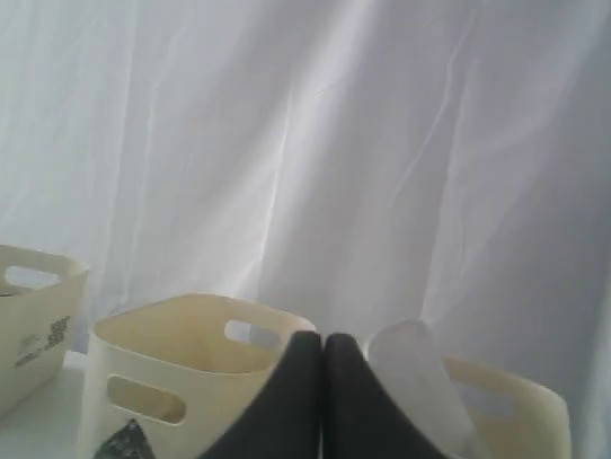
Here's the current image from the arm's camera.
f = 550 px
How far away from the viewer does point (152, 20) sit? 87.6 centimetres
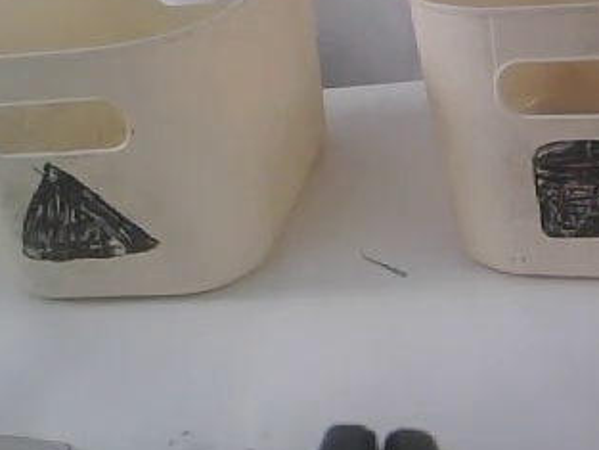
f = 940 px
How far away from the viewer does point (397, 179) sit? 65.0 centimetres
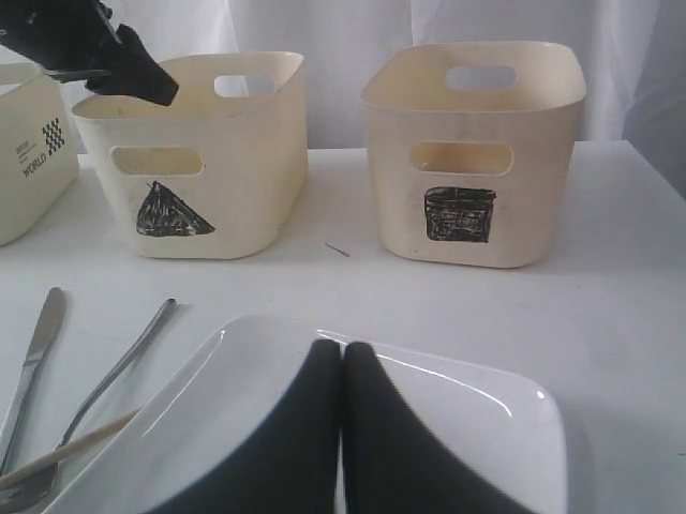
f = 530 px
How far away from the viewer does point (316, 43) sit? 65.0 centimetres
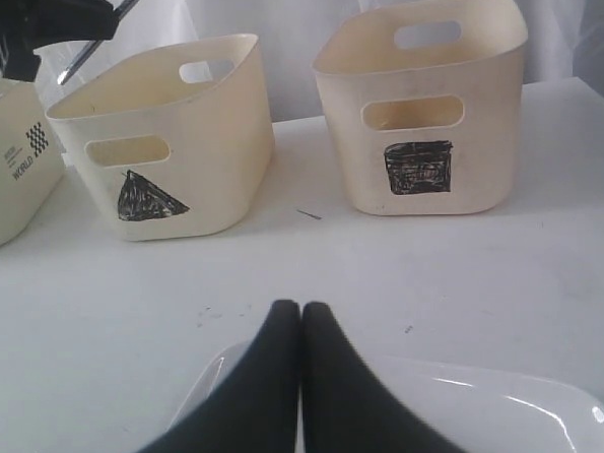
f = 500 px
How far away from the viewer does point (472, 69) sit? 38.0 centimetres
